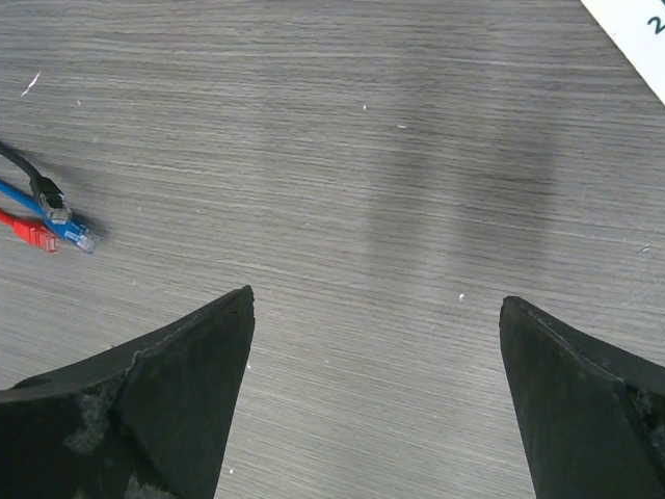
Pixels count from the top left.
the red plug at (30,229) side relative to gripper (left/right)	left
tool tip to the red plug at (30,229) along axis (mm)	124
